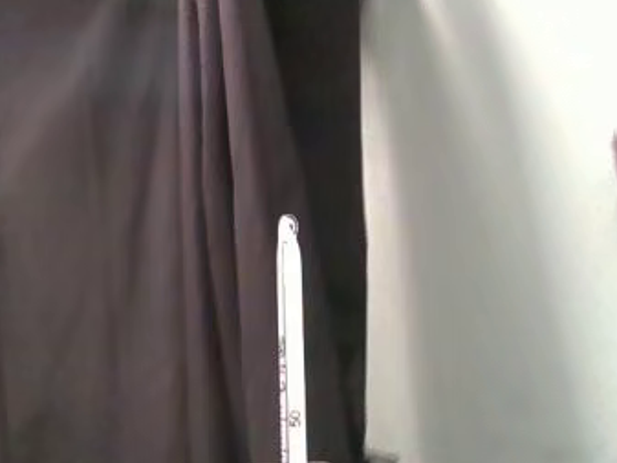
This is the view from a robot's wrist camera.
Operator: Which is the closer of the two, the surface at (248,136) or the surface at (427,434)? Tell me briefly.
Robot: The surface at (248,136) is nearer the lens.
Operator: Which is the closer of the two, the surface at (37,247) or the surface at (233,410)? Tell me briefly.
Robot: The surface at (233,410) is nearer the lens.
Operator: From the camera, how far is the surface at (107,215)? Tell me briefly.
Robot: 118.8 centimetres from the camera.
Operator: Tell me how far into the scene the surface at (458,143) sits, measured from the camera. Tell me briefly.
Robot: Approximately 111.9 centimetres.
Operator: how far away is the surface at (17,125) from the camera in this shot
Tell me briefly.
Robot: Close to 118.3 centimetres.
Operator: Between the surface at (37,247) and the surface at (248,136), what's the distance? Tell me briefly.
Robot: Straight line: 44.0 centimetres.
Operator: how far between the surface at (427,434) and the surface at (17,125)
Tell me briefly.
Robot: Somewhere around 87.0 centimetres.
